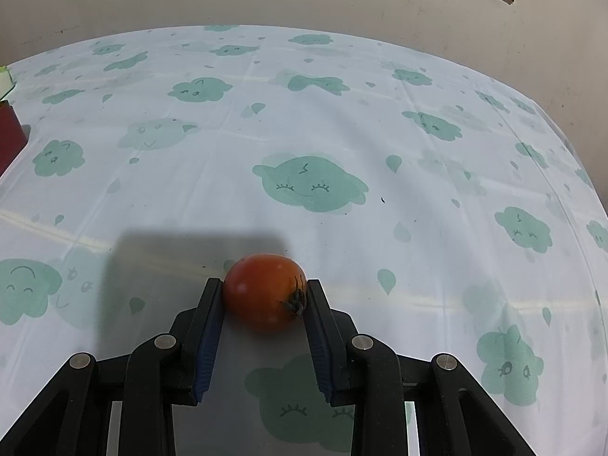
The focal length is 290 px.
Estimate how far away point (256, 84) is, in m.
0.261
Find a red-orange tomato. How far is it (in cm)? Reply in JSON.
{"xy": [264, 287], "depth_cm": 10.3}
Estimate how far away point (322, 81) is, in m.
0.272
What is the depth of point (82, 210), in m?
0.160
